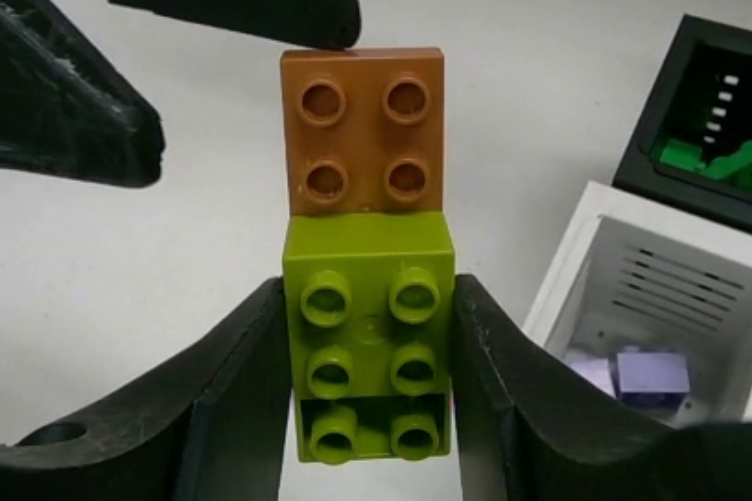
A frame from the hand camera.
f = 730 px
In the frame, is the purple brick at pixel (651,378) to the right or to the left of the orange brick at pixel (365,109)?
right
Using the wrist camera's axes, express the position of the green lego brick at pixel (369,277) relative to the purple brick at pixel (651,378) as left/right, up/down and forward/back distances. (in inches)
left by 5; up by 3; back by 8
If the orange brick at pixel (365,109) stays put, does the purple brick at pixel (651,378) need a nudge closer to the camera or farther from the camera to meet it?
closer
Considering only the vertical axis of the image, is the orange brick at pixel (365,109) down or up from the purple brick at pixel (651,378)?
up
